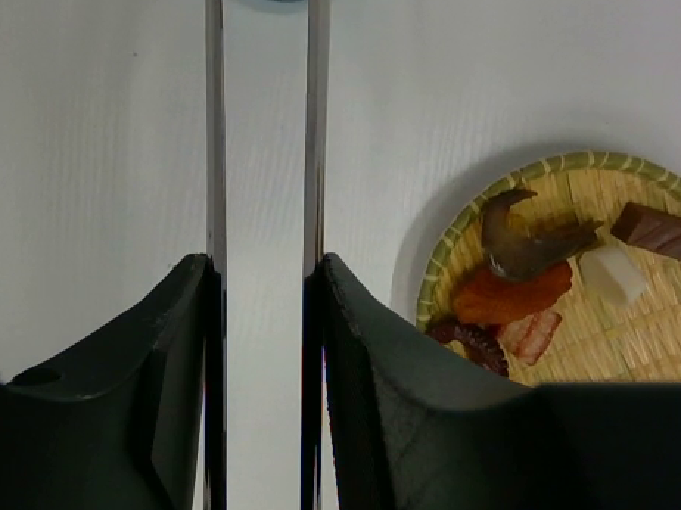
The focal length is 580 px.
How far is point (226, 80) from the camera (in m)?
0.307
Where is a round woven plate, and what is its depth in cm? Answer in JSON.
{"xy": [665, 336], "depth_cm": 32.5}
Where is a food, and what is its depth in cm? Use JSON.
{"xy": [649, 229], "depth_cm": 29.9}
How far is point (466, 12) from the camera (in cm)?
30.5
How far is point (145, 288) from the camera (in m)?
0.325
